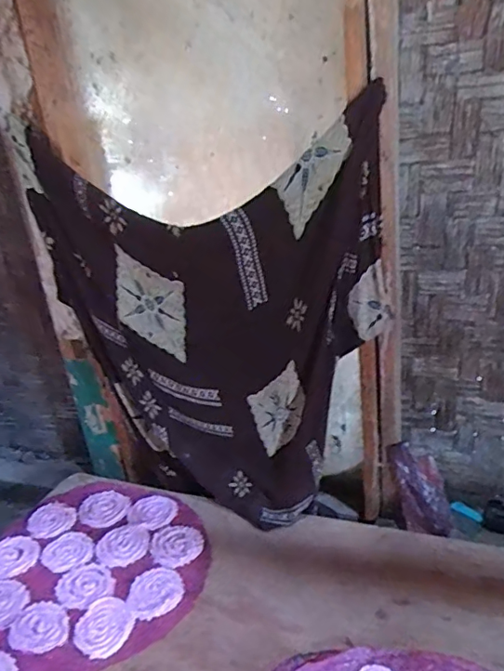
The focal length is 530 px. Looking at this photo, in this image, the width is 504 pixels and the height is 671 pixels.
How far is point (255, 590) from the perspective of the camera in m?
0.703

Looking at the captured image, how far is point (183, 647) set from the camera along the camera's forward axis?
64.6cm

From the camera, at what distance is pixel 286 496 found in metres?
0.821

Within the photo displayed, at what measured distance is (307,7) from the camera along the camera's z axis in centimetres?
65.7

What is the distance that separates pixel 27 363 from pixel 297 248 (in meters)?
0.718

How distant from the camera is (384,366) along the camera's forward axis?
0.786 m

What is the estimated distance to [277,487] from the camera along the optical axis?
0.830 metres

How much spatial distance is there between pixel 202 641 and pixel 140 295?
47.8cm

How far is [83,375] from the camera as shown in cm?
100.9

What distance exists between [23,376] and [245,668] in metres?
0.808

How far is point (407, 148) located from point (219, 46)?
0.302 metres

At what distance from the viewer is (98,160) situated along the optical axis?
35.18 inches

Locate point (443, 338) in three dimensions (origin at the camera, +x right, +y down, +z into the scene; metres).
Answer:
(0.303, 0.005, 0.833)

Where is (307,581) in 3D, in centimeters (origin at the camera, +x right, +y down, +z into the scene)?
(7.5, 33.3, 71.2)

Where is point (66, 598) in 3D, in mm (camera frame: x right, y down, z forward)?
(-250, 355, 709)

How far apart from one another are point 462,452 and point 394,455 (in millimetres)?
133

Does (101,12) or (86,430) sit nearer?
(101,12)

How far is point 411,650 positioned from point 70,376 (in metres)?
0.729

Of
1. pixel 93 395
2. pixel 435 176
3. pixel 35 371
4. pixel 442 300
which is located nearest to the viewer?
pixel 435 176

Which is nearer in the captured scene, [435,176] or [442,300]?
[435,176]

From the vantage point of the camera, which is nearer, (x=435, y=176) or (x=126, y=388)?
(x=435, y=176)

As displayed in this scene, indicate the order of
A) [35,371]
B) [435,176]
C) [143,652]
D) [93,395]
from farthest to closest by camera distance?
[35,371], [93,395], [435,176], [143,652]

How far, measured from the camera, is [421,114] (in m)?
0.705
